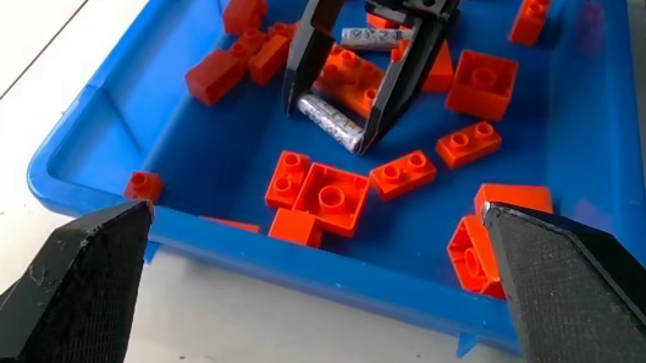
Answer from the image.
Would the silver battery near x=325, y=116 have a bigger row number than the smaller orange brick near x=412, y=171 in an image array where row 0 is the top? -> no
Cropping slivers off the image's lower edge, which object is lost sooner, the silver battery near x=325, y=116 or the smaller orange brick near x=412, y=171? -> the smaller orange brick
